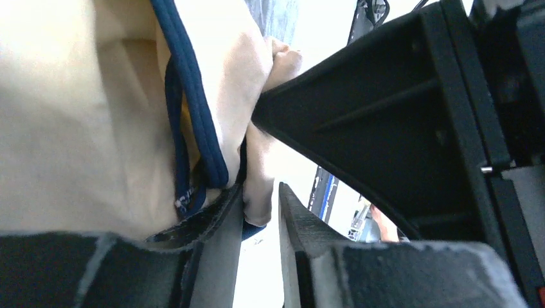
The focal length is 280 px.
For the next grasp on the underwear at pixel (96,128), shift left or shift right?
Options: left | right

left

